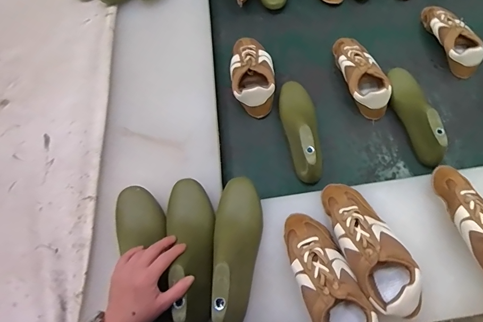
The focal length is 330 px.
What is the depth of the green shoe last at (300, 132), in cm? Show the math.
Edges: (291, 80), (311, 184)
True size ~ 22.3 cm
Size in the image = sqrt((311 - 291)**2 + (184 - 80)**2) = 106 px
Depth = focal length * true size / size in the image = 330 * 22.3 / 106 = 69.4 cm
